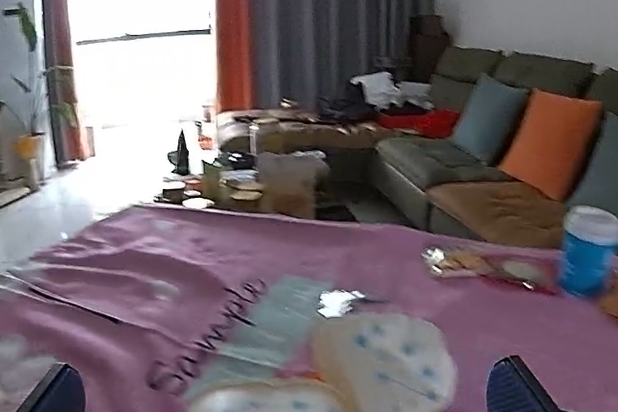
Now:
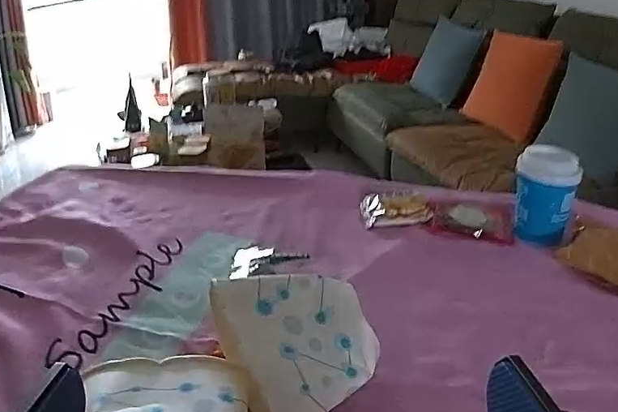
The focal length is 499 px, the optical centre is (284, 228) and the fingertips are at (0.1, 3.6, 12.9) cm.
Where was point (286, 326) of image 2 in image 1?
[380, 357]
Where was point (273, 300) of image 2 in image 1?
[368, 334]
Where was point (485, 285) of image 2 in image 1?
[537, 329]
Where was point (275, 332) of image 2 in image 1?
[371, 361]
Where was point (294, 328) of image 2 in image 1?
[387, 359]
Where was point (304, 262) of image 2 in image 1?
[383, 305]
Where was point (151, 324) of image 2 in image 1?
[247, 353]
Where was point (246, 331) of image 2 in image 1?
[347, 360]
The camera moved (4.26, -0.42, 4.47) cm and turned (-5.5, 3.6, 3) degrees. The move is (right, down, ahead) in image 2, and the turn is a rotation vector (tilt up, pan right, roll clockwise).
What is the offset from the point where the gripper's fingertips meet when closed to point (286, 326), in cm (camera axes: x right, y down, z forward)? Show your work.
Match in image 1: (380, 357)
Lens distortion: too large to triangulate
Estimated depth ≈ 26.1 cm
Right of the camera = (x - centre x) * depth / focal length = (286 - 284) * 26.1 / 499 = 0.1 cm
Down from the camera = (y - centre y) * depth / focal length = (326 - 228) * 26.1 / 499 = 5.1 cm
From the fingertips = (right, down, depth) - fingertips = (0.1, 5.1, 26.1) - (0.1, 3.6, 12.9) = (0.0, 1.5, 13.2) cm
Between the fingers? no
